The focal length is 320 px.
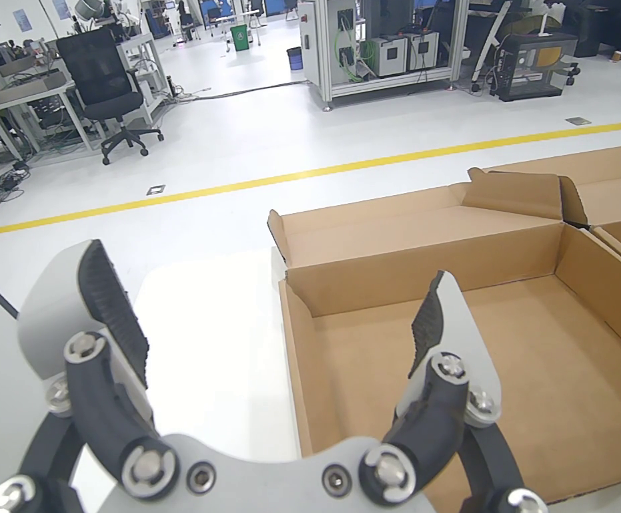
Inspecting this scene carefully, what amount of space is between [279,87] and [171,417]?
12.948 feet

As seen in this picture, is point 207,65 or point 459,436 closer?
point 459,436

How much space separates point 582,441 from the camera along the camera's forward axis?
26.0cm

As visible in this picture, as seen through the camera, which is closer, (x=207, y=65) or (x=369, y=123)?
(x=369, y=123)

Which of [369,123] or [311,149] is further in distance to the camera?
[369,123]

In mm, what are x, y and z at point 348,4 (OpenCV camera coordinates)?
(316, -2048, 2575)

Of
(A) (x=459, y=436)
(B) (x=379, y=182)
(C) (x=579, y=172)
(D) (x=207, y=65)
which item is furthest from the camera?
(D) (x=207, y=65)

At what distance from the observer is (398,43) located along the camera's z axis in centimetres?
275.2

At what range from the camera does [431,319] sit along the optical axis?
10.7 centimetres

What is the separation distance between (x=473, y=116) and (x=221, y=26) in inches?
213.24

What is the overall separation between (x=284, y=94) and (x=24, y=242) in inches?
109.33

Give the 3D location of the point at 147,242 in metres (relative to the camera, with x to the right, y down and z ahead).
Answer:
(-0.929, -0.078, 1.715)

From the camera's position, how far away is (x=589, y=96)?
265.4 cm

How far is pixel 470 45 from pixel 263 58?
9.223 feet

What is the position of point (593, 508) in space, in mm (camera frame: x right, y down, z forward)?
(200, 176, 225)

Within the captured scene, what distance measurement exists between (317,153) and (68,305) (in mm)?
2376

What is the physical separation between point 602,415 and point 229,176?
221.3 cm

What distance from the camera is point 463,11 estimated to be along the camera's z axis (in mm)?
2690

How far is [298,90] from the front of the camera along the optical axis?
341.4 cm

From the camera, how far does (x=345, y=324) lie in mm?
364

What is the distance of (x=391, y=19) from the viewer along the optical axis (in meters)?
3.018

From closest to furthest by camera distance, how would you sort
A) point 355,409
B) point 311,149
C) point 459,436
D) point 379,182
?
point 459,436 < point 355,409 < point 379,182 < point 311,149

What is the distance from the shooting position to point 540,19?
2.613 meters
